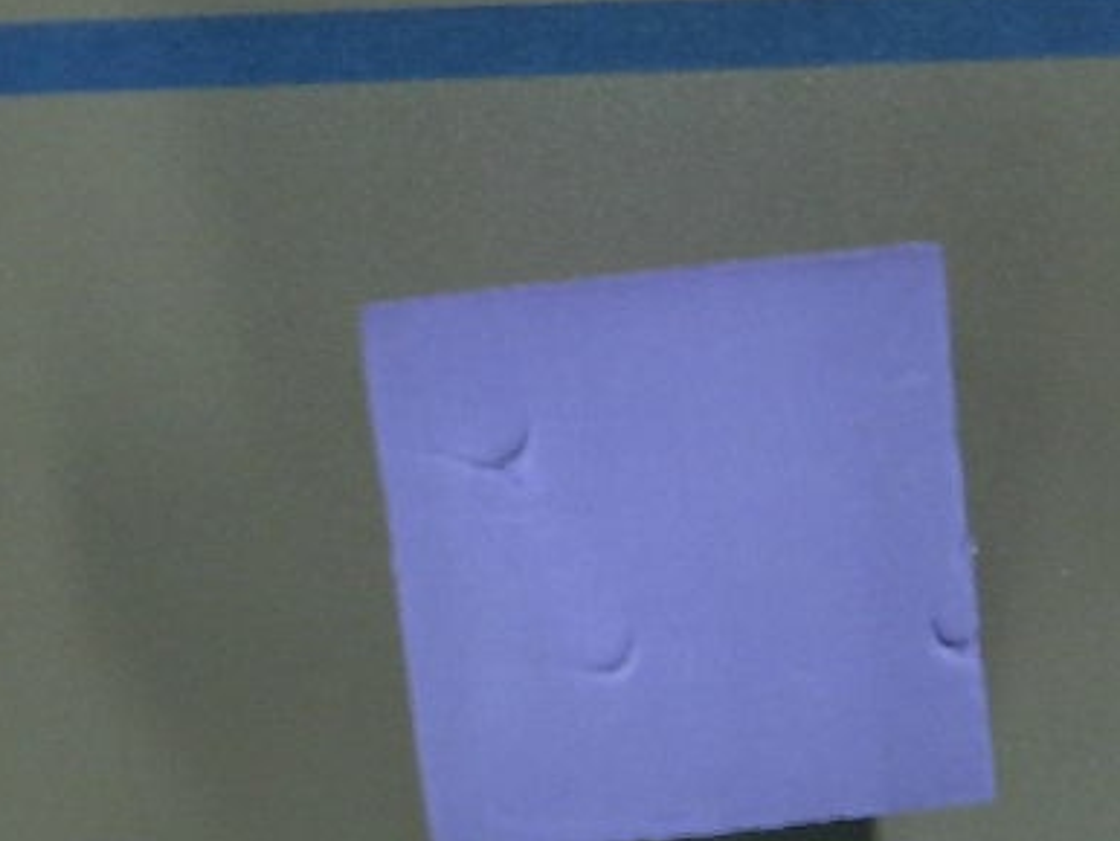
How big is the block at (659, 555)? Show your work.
Physical span ≈ 6.0 cm
Endpoints: (398, 585), (963, 522)
Span in the image = √((963 - 398)² + (585 - 522)²) = 569 px
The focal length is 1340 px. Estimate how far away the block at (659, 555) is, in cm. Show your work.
Depth = focal length · physical span / span in the image = 1340 · 6.0 / 569 = 14.1 cm
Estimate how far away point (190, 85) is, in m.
0.192
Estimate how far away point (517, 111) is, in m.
0.193
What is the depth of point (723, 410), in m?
0.139
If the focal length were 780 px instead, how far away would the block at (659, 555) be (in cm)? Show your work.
Depth = focal length · physical span / span in the image = 780 · 6.0 / 569 = 8.2 cm
